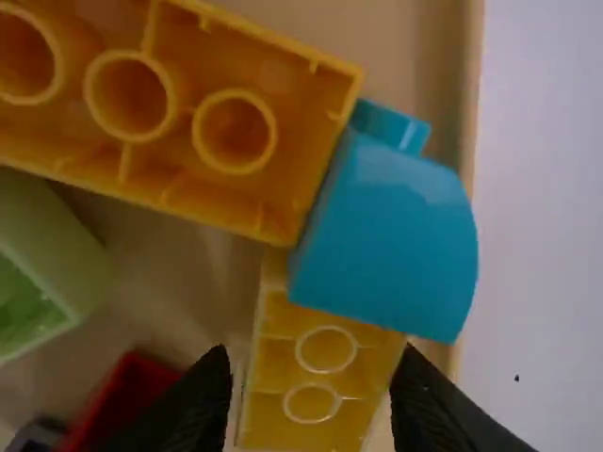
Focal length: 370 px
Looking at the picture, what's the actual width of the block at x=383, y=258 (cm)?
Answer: 2.7 cm.
